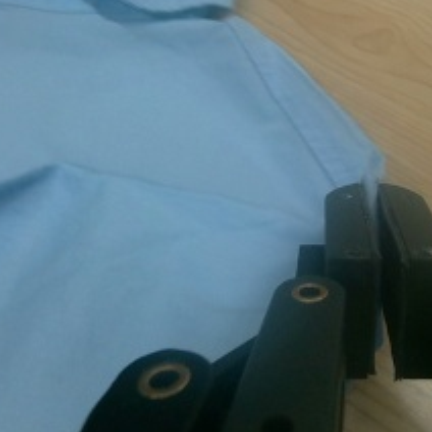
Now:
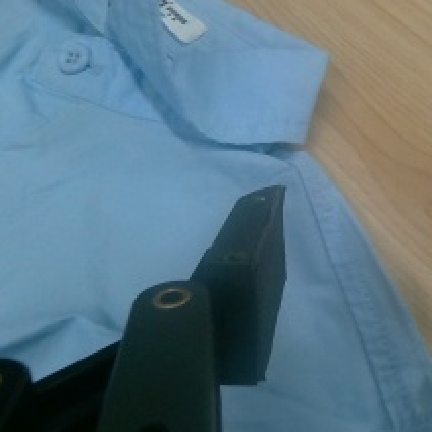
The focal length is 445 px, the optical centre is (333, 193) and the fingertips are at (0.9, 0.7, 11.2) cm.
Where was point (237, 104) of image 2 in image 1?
out of view
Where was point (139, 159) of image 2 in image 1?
[79, 45]
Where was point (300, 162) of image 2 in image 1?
[232, 22]
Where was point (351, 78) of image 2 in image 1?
out of view
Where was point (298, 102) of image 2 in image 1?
out of view
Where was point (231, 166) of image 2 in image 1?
[167, 32]
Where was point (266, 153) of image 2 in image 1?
[198, 18]
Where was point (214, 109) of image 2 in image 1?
out of view
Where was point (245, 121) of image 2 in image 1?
out of view
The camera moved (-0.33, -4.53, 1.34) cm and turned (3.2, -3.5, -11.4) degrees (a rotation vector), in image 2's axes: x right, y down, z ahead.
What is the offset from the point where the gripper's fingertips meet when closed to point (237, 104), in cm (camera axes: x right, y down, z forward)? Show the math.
Same point in image 1: out of view, so can't triangulate
Depth by eye: about 14.5 cm
Right of the camera = (x - centre x) * depth / focal length = (237 - 333) * 14.5 / 445 = -3.1 cm
Down from the camera = (y - centre y) * depth / focal length = (104 - 193) * 14.5 / 445 = -2.9 cm
Offset = (right, down, depth) - fingertips = (-3.1, -2.9, 14.5) - (0.9, 0.7, 11.2) = (-4.0, -3.6, 3.3) cm
Is that point where the fingertips would close? no
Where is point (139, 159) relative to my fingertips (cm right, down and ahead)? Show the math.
Same point in image 1: (79, 45)
Lens distortion: small
Without the rotation = (79, 45) rotated by (-3.2, 3.5, 11.4) degrees = (148, 34)
Disparity in y = 34 - 159 = -125 px
Pixels from centre = 34 - 193 = -159 px
Depth = (focal length * move down - pixels from centre * move ahead) / disparity = (445 * (-4.53) - (-159) * 1.34) / (-125) = (-2015.85 - (-213.06)) / (-125) = -1802.79 / (-125) = 14.4 cm
Right of the camera = (x - centre x) * depth / focal length = (139 - 333) * 14.4 / 445 = -6.3 cm
Down from the camera = (y - centre y) * depth / focal length = (159 - 193) * 14.4 / 445 = -1.1 cm
Offset = (right, down, depth) - fingertips = (-6.3, -1.1, 14.4) - (0.9, 0.7, 11.2) = (-7.2, -1.8, 3.2) cm
Is that point where the fingertips would close? no
